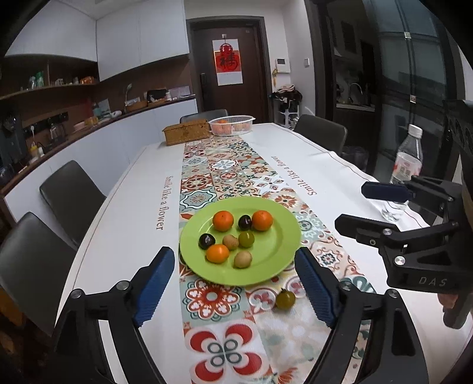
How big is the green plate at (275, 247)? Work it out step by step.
Physical span ≈ 21.3 cm
Edge pixels: (179, 241), (300, 241)
Span in pixels = 300 - 179 = 121 px
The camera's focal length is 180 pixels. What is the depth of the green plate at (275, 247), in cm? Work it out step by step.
Depth = focal length × physical span / span in pixels = 180 × 21.3 / 121 = 31.7 cm
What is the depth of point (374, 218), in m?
0.326
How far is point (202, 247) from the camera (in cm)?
30.9
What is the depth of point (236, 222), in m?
0.366
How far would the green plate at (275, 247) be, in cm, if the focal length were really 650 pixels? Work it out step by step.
Depth = focal length × physical span / span in pixels = 650 × 21.3 / 121 = 114.4 cm
